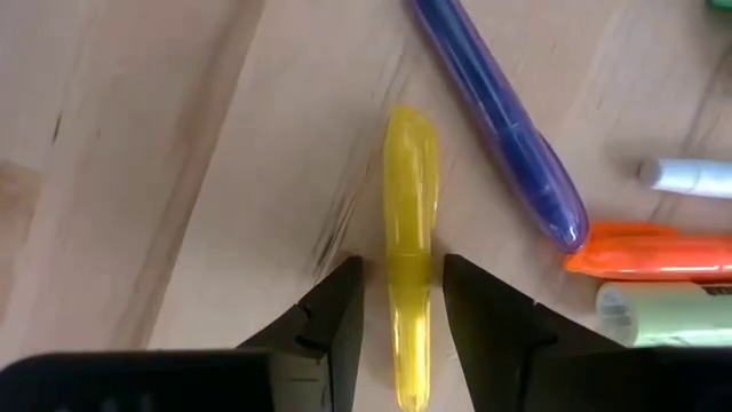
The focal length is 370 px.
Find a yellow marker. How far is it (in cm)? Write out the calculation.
Location: (408, 229)
Edges: (386, 258), (430, 258)
Size in the image = 430 − 386 = 44 px
Real size ≈ 1.2 cm
Depth = focal length × real size ÷ size in the image = 370 × 1.2 ÷ 44 = 10.1 cm
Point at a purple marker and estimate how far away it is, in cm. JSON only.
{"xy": [502, 136], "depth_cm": 9.3}
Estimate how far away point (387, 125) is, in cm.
10.0
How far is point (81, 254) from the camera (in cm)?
10.8
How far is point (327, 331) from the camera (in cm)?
6.4
